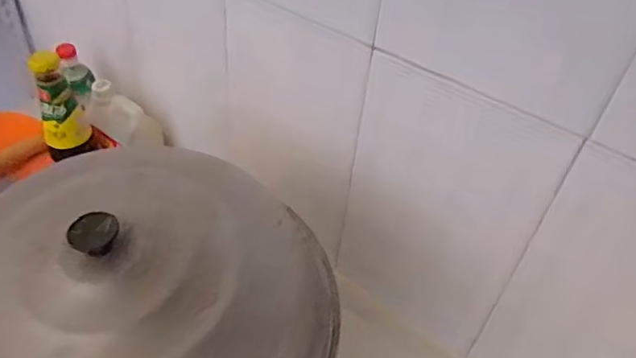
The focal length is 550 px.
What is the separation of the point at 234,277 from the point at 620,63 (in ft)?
1.041

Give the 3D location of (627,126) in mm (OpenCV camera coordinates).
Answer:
(221, -37, 418)

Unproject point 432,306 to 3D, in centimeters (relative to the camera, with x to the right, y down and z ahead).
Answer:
(12.4, 14.2, 61.0)

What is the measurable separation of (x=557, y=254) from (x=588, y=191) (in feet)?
0.252

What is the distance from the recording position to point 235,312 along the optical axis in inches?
16.26

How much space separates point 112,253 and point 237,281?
103 mm

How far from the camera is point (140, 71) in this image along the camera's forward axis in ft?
2.664

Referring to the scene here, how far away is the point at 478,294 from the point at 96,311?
1.261 ft

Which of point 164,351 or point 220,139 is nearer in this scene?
point 164,351

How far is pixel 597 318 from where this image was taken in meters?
0.527

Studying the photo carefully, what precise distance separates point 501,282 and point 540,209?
0.102 m

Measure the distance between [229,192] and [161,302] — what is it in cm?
12.1

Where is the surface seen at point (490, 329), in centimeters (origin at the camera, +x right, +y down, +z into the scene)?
(18.4, 16.3, 60.1)

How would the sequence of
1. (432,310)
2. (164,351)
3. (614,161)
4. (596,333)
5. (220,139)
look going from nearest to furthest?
(164,351)
(614,161)
(596,333)
(432,310)
(220,139)

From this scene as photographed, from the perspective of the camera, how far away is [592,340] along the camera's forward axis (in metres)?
0.542

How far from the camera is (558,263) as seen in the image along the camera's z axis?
20.62 inches

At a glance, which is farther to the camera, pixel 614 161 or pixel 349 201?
pixel 349 201

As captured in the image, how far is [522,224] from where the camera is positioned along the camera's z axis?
1.710 ft

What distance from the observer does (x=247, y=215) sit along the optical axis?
472 millimetres

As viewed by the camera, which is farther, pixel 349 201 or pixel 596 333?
pixel 349 201

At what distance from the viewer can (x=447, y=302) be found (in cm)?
60.3

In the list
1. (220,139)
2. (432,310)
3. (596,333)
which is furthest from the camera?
(220,139)

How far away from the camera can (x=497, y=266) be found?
559 mm
